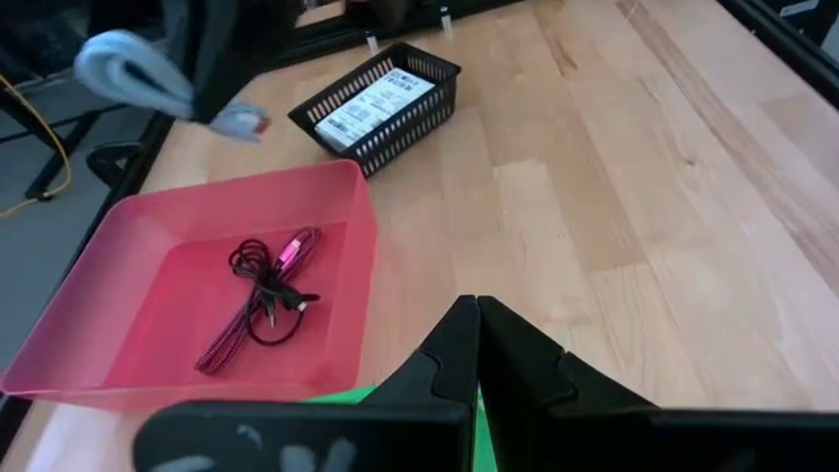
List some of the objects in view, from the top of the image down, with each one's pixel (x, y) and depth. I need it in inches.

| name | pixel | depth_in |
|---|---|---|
| white label packet | [397, 88] | 17.9 |
| black mesh basket | [379, 147] | 16.2 |
| pink plastic bin | [127, 327] | 15.2 |

